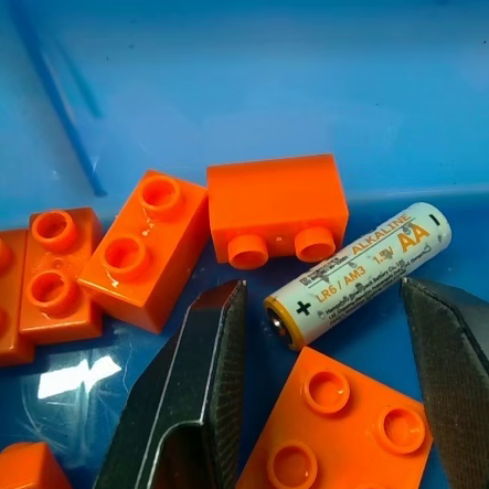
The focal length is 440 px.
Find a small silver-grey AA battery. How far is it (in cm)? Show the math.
Position in the image: (358, 274)
Endpoints: (344, 248), (375, 295)
Size in pixels = √((375 − 344)² + (295 − 248)²) = 56 px
Real size ≈ 1.3 cm
Depth = focal length × real size ÷ size in pixels = 440 × 1.3 ÷ 56 = 10.2 cm
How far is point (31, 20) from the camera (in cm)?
7.5
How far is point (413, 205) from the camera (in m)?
0.112
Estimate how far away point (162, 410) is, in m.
0.064
